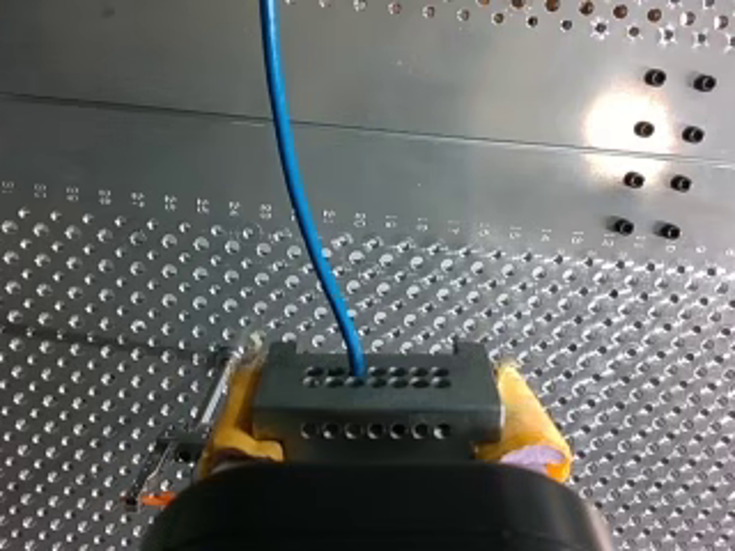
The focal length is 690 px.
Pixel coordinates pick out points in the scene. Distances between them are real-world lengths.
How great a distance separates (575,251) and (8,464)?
0.42 meters

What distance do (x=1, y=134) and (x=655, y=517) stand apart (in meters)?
0.51

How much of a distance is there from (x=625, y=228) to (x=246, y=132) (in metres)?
0.24

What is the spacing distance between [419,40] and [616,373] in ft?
0.84

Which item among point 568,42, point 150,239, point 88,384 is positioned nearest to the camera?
point 568,42

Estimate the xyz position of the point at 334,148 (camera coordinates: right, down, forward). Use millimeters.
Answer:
(-20, -78, 427)

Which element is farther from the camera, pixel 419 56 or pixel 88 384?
pixel 88 384

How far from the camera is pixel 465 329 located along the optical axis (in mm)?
462

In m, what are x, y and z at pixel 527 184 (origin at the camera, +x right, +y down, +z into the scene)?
(0.100, -0.057, 0.435)

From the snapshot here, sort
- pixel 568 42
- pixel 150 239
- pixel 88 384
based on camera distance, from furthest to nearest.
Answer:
pixel 88 384 → pixel 150 239 → pixel 568 42

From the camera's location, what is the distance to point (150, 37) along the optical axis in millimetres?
408

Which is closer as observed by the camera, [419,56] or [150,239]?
[419,56]

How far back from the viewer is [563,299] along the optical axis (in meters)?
0.46

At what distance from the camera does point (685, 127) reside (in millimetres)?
426

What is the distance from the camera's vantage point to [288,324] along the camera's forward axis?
0.46m

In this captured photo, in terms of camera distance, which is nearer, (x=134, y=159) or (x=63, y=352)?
(x=134, y=159)

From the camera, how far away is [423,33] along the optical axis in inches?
16.10

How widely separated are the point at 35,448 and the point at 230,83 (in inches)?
11.34

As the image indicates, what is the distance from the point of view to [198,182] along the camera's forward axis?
1.418 ft

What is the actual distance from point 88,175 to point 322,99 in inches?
6.00

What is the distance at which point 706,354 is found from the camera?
46.9 cm

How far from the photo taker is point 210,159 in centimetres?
42.8

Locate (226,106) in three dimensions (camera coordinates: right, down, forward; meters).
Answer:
(-0.085, -0.101, 0.419)
